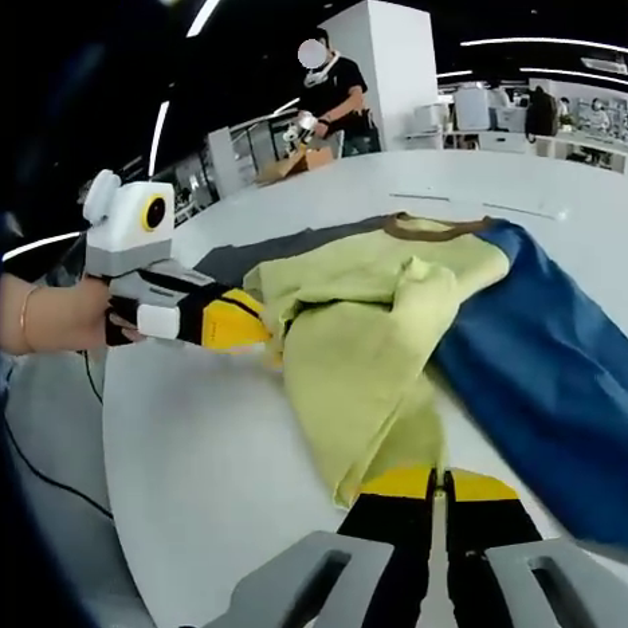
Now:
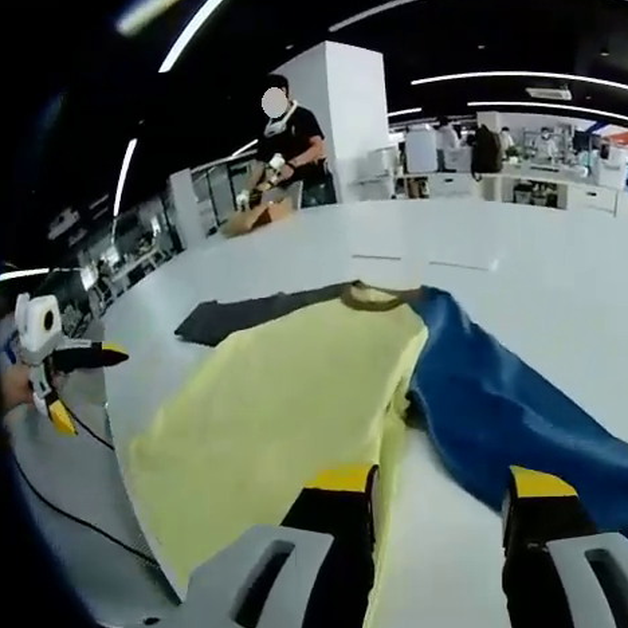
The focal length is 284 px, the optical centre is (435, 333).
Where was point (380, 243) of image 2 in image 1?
[427, 185]
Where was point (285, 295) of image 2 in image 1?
[313, 231]
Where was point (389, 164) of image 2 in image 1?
[438, 120]
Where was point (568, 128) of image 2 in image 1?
[623, 103]
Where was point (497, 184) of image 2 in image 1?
[551, 148]
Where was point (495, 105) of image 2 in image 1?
[548, 73]
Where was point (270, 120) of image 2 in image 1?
[310, 70]
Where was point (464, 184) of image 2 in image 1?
[517, 145]
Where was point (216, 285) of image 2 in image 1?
[241, 228]
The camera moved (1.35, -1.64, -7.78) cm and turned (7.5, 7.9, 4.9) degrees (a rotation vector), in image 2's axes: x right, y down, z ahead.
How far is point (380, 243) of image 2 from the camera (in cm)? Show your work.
Same point in image 1: (427, 185)
Lens distortion: too large to triangulate
Depth ≈ 60.0 cm
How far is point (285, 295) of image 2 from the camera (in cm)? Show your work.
Same point in image 1: (313, 231)
Lens distortion: too large to triangulate
Depth ≈ 43.2 cm
